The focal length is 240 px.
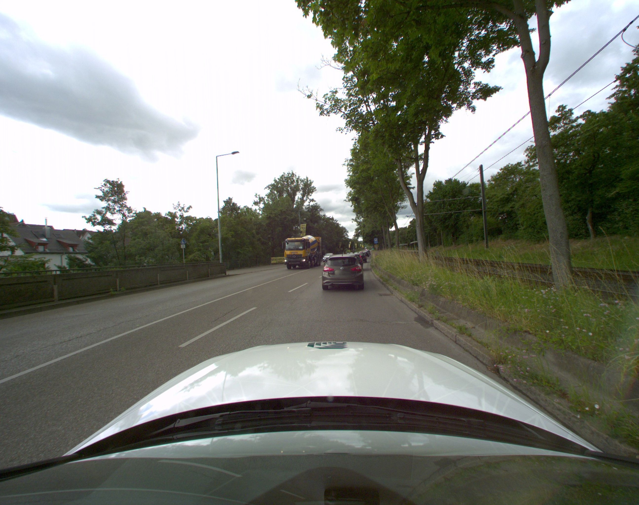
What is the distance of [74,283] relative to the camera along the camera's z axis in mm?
8436

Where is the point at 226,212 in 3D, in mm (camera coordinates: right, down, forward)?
(-13945, -5491, 34354)

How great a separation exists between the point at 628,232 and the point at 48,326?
27653mm

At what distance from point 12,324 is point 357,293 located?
9.35 meters

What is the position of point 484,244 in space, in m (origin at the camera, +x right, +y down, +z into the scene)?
(21.57, -0.80, 32.14)

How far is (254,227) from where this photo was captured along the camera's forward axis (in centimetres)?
3543

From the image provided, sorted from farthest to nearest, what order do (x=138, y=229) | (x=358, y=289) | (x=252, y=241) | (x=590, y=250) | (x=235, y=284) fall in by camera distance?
(x=252, y=241), (x=138, y=229), (x=590, y=250), (x=235, y=284), (x=358, y=289)

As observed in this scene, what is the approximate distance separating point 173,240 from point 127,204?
7.02 m

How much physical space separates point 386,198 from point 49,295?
67.5ft

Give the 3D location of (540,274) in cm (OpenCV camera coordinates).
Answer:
(1050, 114, 1163)

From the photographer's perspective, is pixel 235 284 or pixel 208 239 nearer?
pixel 235 284

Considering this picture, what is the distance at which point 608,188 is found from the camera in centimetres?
1547

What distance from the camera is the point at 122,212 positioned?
765 inches

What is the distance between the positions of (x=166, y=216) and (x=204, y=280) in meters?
20.2

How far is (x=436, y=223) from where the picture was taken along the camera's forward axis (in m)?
45.9

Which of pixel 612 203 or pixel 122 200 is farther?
pixel 122 200

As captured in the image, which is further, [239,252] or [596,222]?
[239,252]

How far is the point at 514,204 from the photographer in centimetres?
2664

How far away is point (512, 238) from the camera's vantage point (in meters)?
28.5

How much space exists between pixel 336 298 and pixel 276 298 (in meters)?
2.08

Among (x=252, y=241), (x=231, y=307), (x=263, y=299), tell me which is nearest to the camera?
(x=231, y=307)

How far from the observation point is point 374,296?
8375 millimetres

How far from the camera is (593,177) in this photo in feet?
53.9
